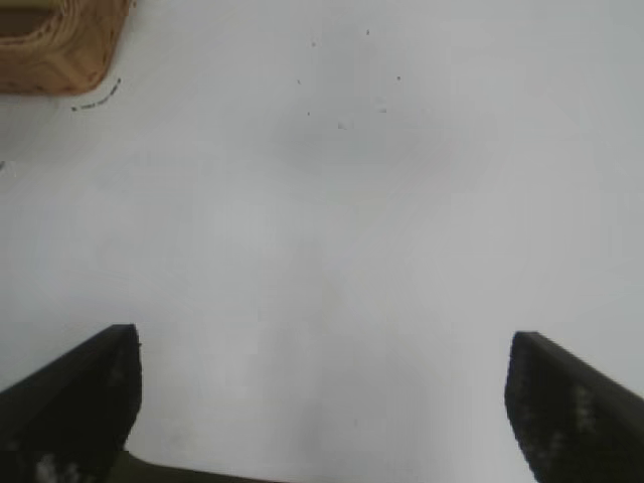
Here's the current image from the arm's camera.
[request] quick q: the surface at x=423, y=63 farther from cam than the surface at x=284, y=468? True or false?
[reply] true
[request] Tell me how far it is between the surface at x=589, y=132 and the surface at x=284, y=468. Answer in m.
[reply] around 0.322 m
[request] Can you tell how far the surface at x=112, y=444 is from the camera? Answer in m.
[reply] around 0.108 m
